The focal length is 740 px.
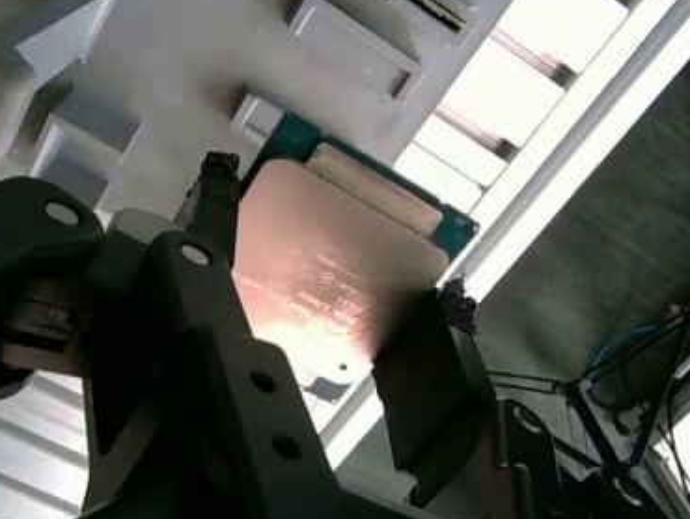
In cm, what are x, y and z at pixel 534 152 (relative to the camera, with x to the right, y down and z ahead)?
(8.7, -4.9, 35.9)

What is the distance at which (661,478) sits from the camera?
1161 millimetres

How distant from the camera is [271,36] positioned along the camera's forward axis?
12.56 inches

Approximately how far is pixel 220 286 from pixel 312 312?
49 millimetres

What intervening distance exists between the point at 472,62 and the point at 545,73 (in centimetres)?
3.4

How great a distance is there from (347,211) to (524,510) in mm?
66

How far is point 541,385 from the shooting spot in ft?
4.513

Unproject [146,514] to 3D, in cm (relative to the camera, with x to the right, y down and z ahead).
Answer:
(-1.9, 2.5, 6.9)

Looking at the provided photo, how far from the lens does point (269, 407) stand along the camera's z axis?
0.081 metres

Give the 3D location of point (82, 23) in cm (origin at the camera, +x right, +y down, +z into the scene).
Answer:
(-10.0, -9.0, 28.0)

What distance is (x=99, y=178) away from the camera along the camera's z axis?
340 mm

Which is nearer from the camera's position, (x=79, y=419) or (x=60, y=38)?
(x=60, y=38)

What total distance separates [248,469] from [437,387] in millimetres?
71

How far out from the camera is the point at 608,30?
337 millimetres

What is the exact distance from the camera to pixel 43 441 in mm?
414

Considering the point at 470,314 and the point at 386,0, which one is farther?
the point at 386,0

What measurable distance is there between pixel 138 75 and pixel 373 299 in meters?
0.215

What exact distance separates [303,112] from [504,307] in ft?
3.699

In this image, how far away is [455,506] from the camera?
0.360ft

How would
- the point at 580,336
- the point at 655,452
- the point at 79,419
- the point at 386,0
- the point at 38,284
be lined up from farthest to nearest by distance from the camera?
the point at 580,336
the point at 655,452
the point at 79,419
the point at 386,0
the point at 38,284

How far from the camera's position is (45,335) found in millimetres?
100

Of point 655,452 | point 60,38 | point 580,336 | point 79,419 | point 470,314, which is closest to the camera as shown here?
point 470,314

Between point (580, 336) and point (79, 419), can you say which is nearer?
point (79, 419)
